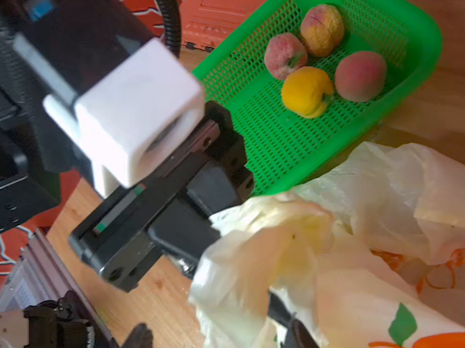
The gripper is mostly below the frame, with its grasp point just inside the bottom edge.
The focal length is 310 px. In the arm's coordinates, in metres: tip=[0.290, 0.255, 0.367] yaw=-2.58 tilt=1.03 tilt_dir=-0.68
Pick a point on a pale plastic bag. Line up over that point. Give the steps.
Pale plastic bag: at (402, 231)
Going straight down, the gripper lands at: (365, 340)
Offset right in the picture ≈ 0.063 m
Offset up in the picture ≈ 0.098 m
Picture right, in the arm's axes = (cos(yaw), sin(yaw)) = (cos(-2.58), sin(-2.58)) = (-0.846, -0.533)
Picture up, in the arm's axes = (-sin(yaw), cos(yaw)) = (0.533, -0.846)
Move = offset right * picture right + offset up * picture up = 0.063 * (-0.846, -0.533) + 0.098 * (0.533, -0.846) = (-0.001, -0.116) m
New position = tip + move = (0.290, 0.255) + (-0.001, -0.116) = (0.289, 0.139) m
Distance to move = sqrt((-0.001)^2 + (-0.116)^2) = 0.116 m
Lined up before moving (within 0.02 m)? 0.116 >= 0.02, so no
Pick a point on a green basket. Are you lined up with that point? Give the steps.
Green basket: at (289, 143)
Going straight down, the gripper lands at: (365, 340)
Offset right in the picture ≈ -0.060 m
Offset up in the picture ≈ 0.260 m
Picture right, in the arm's axes = (cos(yaw), sin(yaw)) = (cos(-2.58), sin(-2.58)) = (-0.846, -0.533)
Picture up, in the arm's axes = (-sin(yaw), cos(yaw)) = (0.533, -0.846)
Move = offset right * picture right + offset up * picture up = -0.060 * (-0.846, -0.533) + 0.260 * (0.533, -0.846) = (0.189, -0.188) m
New position = tip + move = (0.290, 0.255) + (0.189, -0.188) = (0.479, 0.067) m
Distance to move = sqrt(0.189^2 + (-0.188)^2) = 0.267 m
Lined up (within 0.02 m)? 0.267 >= 0.02, so no
